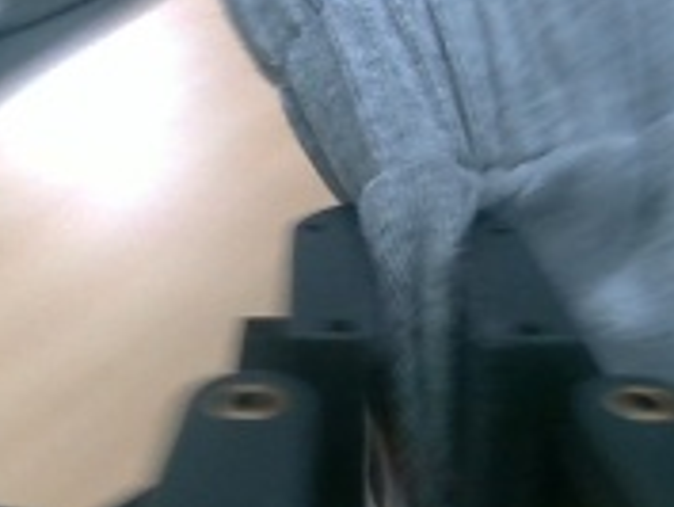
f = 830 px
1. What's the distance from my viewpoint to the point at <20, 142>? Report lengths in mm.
384 millimetres
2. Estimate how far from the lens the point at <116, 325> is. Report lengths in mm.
316 millimetres
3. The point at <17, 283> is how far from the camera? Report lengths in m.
0.335 metres
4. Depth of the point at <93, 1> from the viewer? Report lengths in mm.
1522 millimetres
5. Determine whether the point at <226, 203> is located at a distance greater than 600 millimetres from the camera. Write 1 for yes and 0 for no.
0
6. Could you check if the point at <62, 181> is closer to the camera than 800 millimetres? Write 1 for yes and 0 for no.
1
